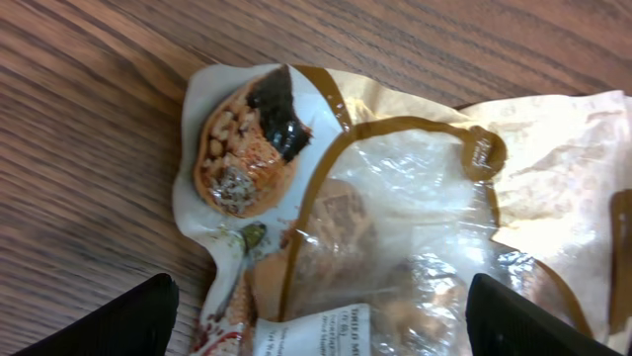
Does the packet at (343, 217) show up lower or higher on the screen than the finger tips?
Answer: higher
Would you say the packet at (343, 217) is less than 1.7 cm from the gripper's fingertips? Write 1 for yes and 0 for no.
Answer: 0
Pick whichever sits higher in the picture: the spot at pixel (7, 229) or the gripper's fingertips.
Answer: the spot at pixel (7, 229)
